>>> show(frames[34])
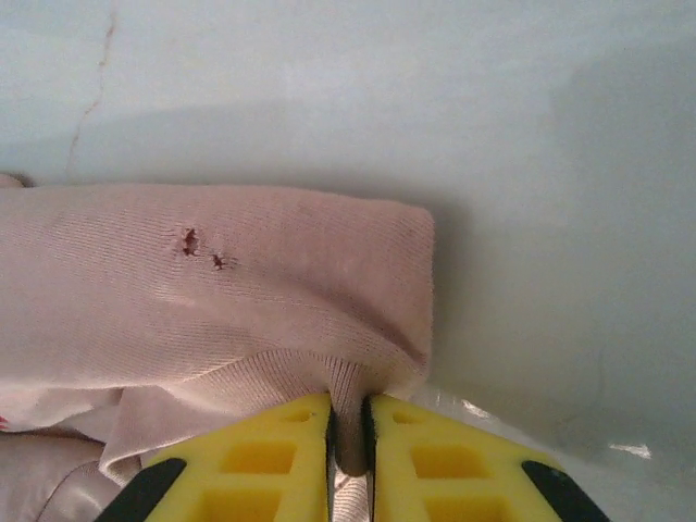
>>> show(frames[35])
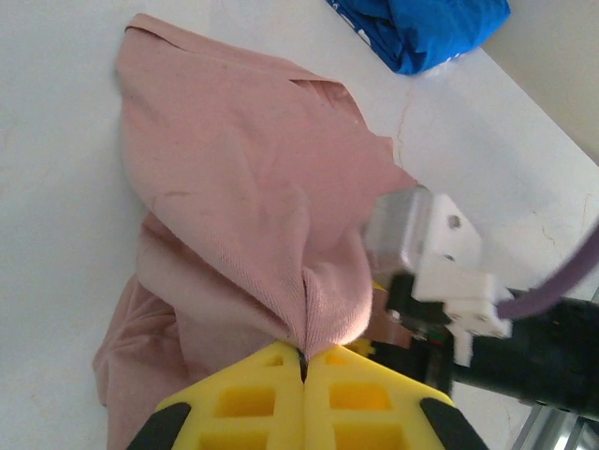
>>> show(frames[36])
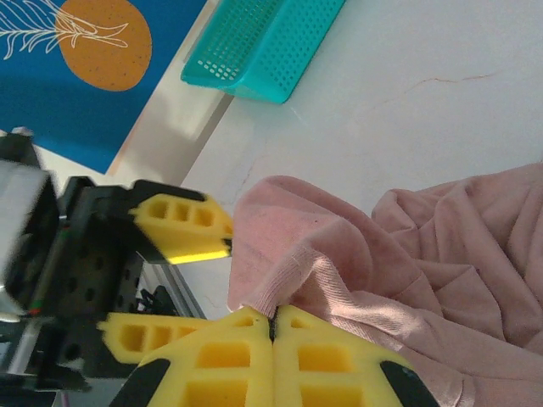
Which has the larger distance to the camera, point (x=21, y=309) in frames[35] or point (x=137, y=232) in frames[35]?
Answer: point (x=137, y=232) in frames[35]
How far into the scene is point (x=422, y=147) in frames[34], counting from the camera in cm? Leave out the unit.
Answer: 8.5
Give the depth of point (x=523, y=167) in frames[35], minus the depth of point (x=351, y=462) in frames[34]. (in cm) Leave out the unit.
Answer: 39.2
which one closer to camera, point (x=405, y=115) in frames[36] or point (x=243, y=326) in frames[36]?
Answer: point (x=243, y=326) in frames[36]
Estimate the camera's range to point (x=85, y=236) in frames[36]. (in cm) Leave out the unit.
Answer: 16.2
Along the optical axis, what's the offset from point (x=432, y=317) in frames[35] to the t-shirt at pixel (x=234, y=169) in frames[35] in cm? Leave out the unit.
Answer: 15.7
